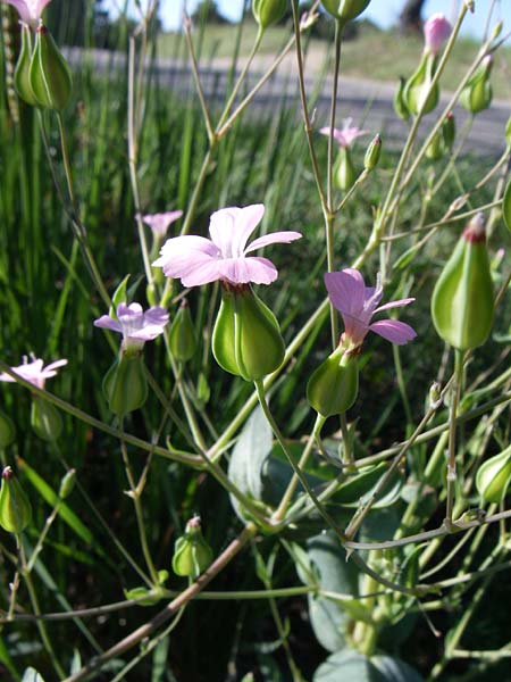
3D distance between the slender stem seen at (168, 607) and the pink petal seen at (248, 271):
6 cm
the pink flower seen at (223, 250) real-world length:
2 cm
closer to camera (the pink petal seen at (248, 271) vs the slender stem seen at (168, 607)):
the pink petal
3D distance between the pink flower seen at (223, 250) and the green leaf seen at (331, 582):
8 cm
